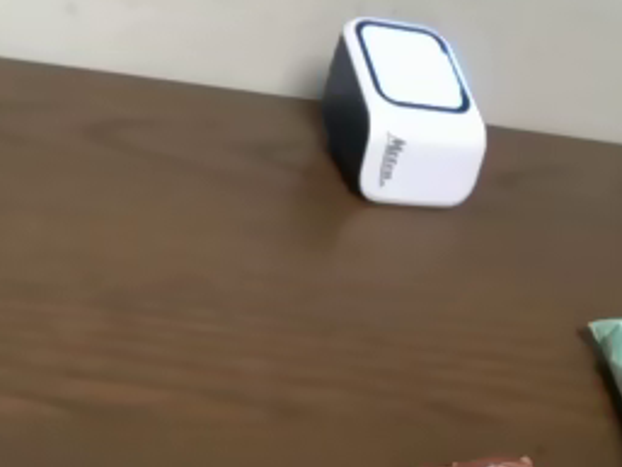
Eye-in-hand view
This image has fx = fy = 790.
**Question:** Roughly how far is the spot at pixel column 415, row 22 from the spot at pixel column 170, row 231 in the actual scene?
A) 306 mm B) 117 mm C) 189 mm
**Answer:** A)

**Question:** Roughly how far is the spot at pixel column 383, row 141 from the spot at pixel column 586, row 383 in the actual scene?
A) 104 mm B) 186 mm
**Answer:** B)

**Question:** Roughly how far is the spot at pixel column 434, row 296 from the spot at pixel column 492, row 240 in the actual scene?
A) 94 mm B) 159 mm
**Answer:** A)

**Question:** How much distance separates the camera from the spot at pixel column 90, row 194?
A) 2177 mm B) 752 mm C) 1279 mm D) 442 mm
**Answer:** D)

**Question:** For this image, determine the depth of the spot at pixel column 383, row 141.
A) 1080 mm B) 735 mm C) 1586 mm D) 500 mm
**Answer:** D)

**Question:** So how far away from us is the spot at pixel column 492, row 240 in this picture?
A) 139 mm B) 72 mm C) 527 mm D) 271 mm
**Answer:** C)

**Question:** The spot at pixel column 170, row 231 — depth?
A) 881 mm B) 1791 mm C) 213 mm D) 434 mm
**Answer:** D)

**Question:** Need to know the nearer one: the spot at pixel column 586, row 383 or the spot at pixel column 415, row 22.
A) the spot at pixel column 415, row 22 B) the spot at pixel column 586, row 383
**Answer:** B)

